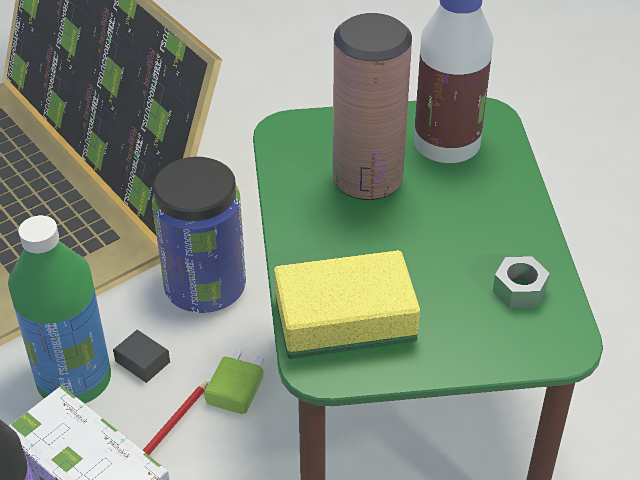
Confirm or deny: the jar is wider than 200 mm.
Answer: No.
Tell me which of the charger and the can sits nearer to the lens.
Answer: The can is closer to the camera.
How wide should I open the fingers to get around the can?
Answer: It's about 52 mm across.
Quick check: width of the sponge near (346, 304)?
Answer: About 62 mm.
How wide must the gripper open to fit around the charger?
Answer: 41 mm
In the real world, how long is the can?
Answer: Best guess, 138 mm.
